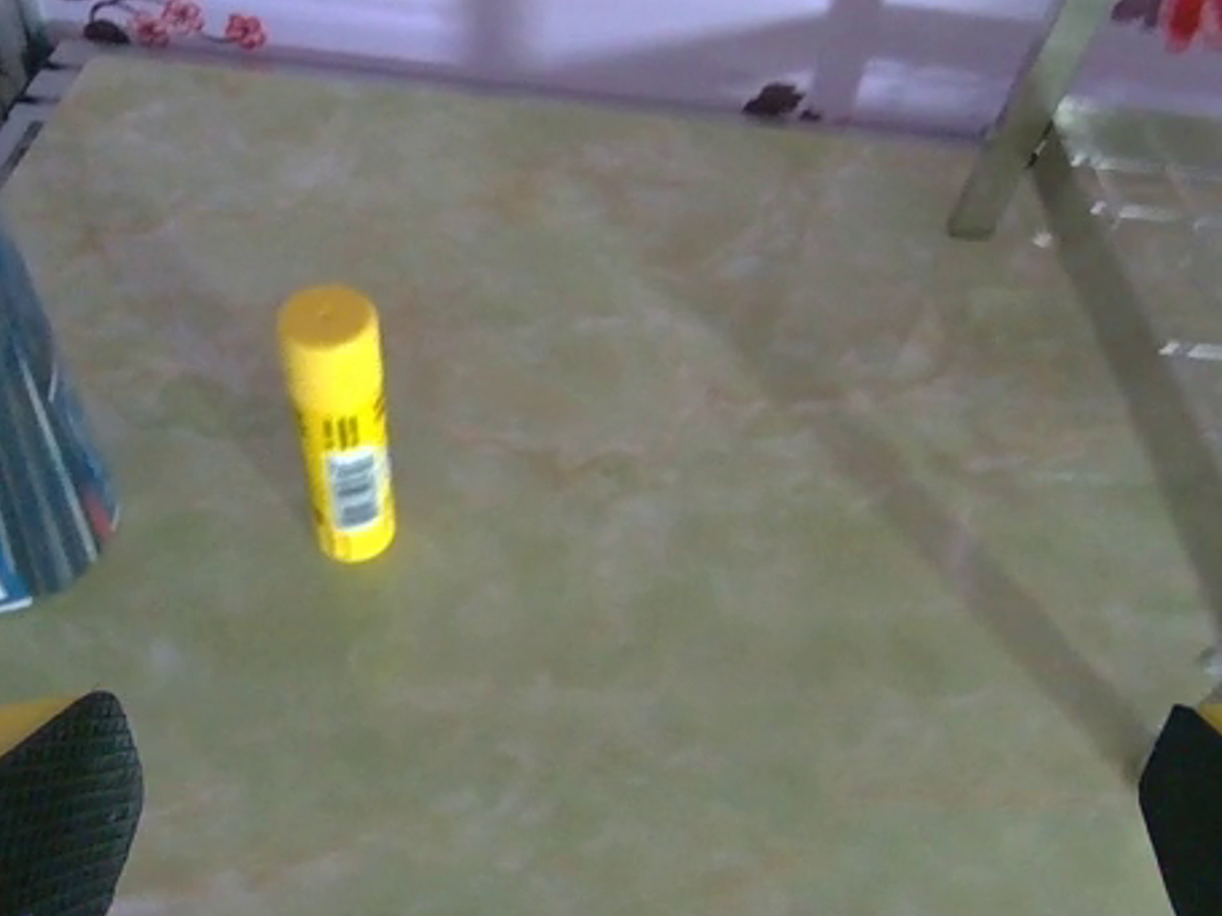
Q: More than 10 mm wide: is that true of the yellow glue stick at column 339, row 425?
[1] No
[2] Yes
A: 2
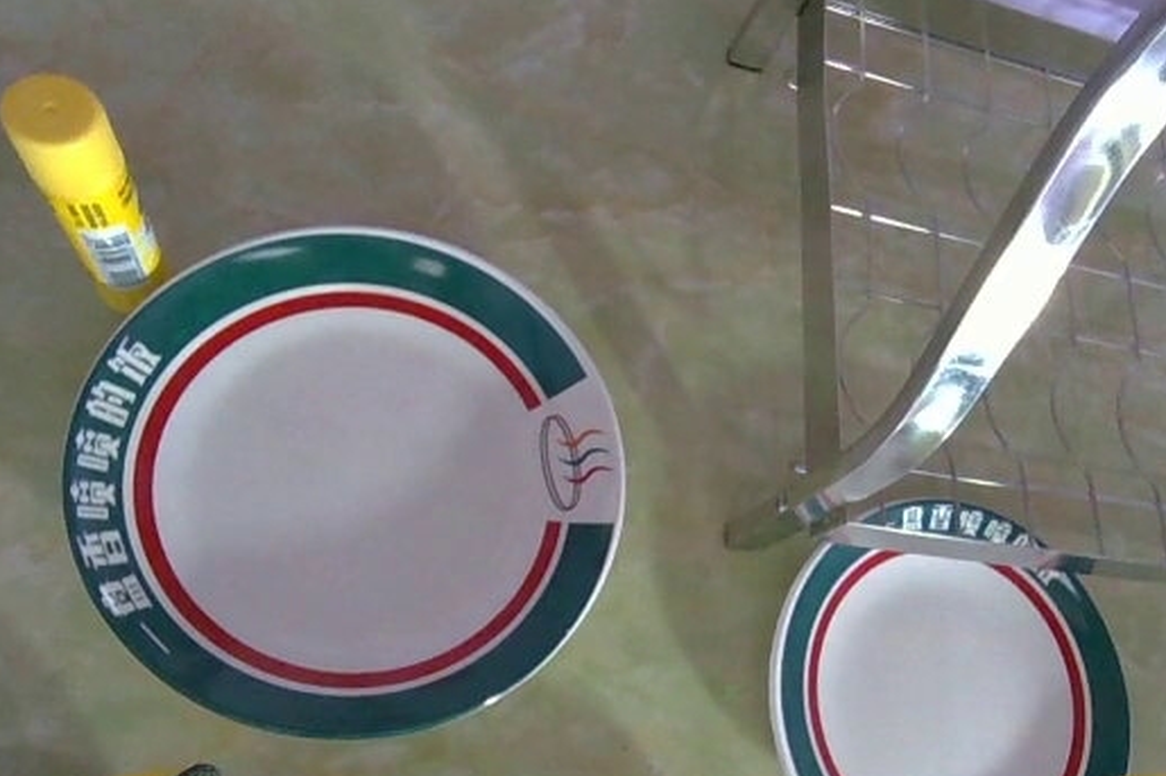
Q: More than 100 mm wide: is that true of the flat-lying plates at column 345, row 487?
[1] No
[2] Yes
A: 2
